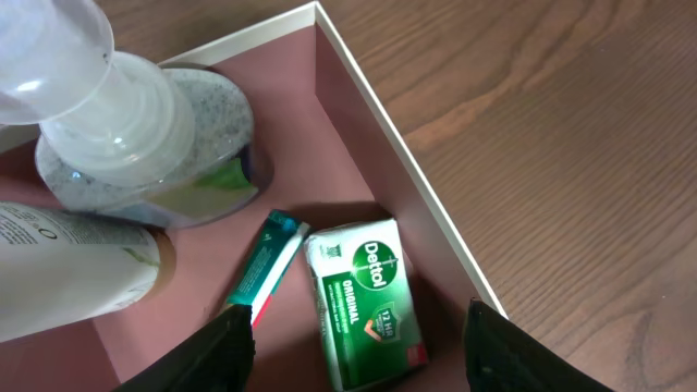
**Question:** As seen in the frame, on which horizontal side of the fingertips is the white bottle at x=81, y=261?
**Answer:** left

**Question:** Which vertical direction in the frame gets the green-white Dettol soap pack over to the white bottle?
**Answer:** up

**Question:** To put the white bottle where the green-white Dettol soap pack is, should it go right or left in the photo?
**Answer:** right

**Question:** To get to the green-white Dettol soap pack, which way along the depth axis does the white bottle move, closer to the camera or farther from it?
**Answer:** farther

